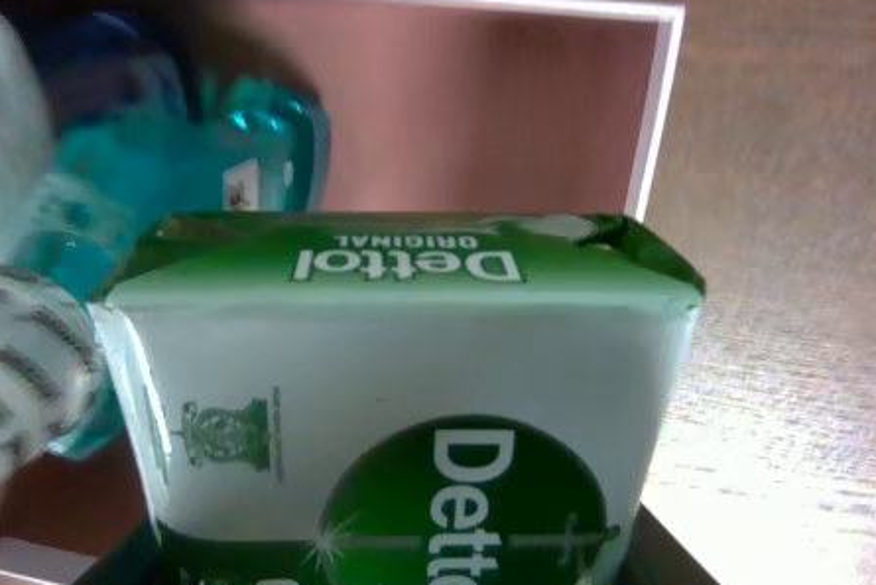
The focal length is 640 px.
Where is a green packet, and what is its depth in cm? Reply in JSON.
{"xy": [396, 373], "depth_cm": 5.6}
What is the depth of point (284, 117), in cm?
21.2
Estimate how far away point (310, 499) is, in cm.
6.0
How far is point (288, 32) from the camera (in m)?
0.23
